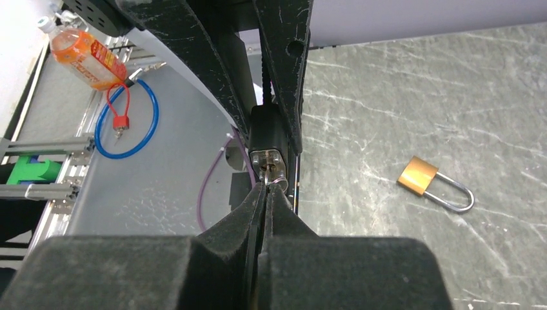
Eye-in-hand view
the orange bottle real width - 96 mm
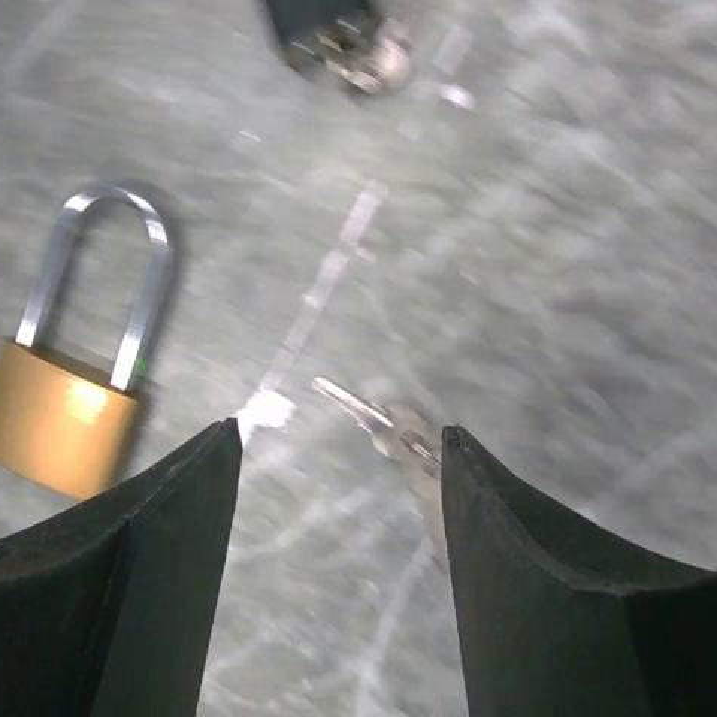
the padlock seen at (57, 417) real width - 51 mm
